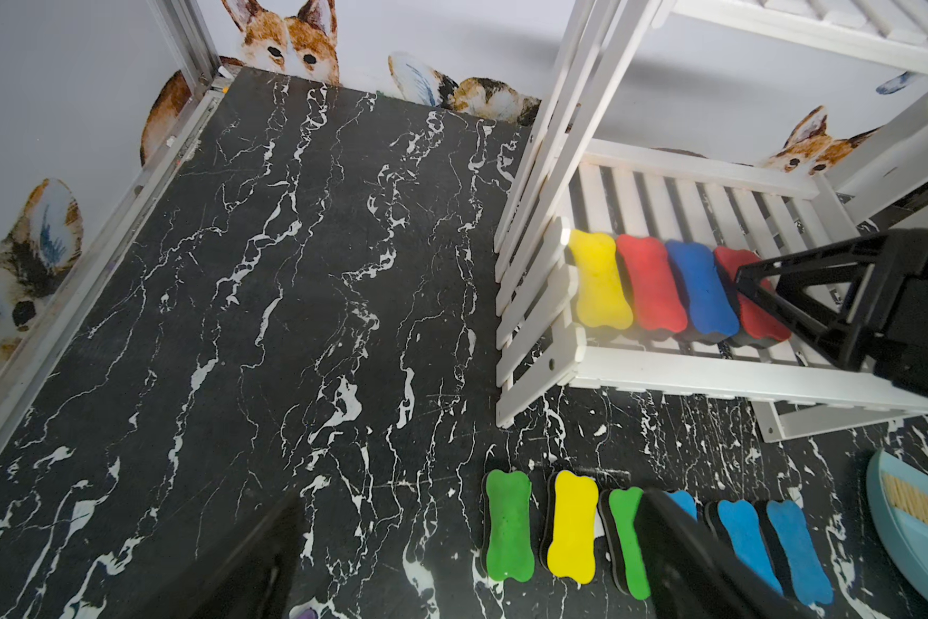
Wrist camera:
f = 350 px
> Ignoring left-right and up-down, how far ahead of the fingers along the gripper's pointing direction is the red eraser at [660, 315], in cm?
13.6 centimeters.
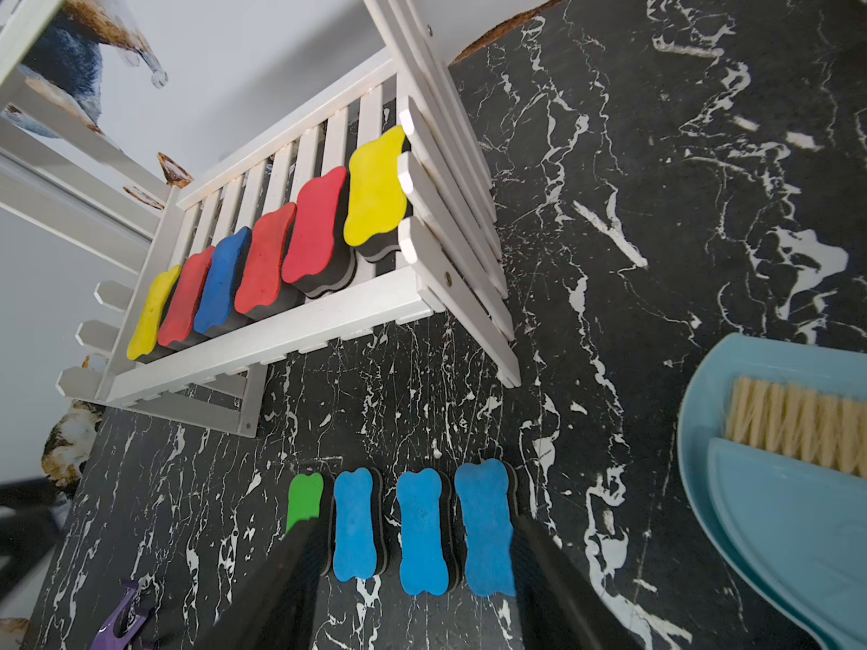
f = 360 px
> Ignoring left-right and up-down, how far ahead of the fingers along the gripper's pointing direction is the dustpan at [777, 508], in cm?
5.7 centimeters.
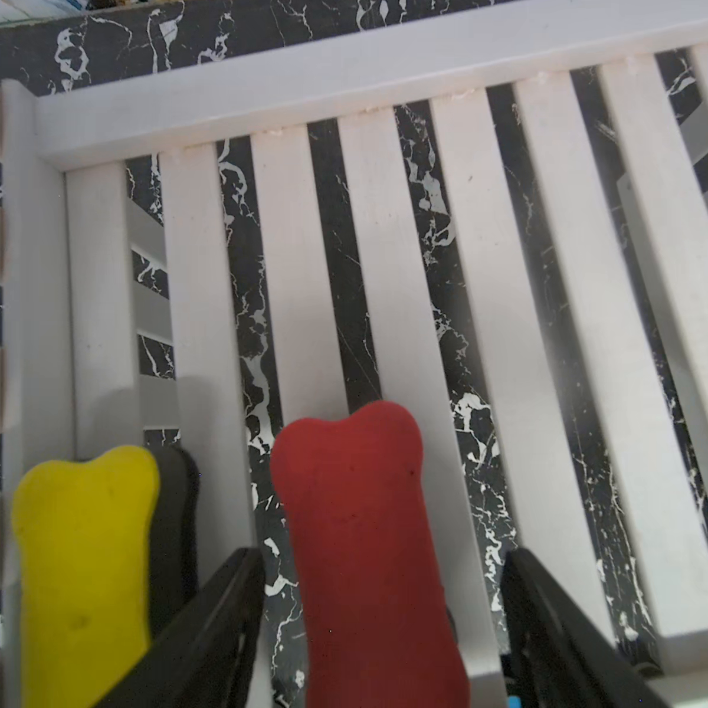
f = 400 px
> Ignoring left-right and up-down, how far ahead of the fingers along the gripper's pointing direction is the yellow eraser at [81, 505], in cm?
0.8 centimeters.
